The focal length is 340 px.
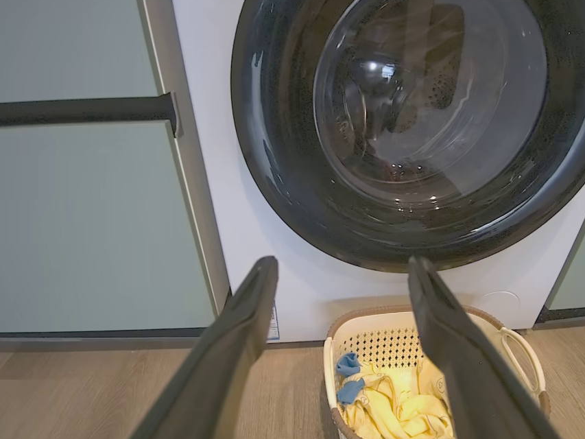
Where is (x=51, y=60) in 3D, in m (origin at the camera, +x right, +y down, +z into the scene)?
(-0.275, -0.182, 0.416)

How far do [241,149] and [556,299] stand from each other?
638 millimetres

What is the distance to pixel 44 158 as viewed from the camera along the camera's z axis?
0.48 metres

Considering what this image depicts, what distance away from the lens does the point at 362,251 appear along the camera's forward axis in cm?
49.0

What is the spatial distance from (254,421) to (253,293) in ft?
1.94

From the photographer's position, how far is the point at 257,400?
615mm

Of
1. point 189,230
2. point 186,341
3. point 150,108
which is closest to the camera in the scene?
point 150,108

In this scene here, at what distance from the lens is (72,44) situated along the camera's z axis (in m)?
0.40

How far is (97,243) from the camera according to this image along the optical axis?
0.56m

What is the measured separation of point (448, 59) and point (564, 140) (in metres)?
0.18

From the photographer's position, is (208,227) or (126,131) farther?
(208,227)

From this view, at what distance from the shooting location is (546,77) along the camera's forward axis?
0.36m

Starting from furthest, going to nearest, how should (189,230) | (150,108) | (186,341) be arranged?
(186,341), (189,230), (150,108)

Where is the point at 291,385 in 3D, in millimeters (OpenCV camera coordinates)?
(0, 307, 628)

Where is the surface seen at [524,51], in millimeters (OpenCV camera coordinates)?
(278, -204, 365)

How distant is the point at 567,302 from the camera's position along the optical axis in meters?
0.58

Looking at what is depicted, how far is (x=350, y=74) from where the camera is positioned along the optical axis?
1.352 ft

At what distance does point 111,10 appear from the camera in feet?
1.25

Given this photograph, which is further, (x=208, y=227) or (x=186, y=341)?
(x=186, y=341)

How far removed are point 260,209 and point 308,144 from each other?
12.3 centimetres

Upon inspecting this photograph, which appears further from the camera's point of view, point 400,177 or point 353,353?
point 353,353

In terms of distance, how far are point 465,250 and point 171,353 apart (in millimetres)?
612

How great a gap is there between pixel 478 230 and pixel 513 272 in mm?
168
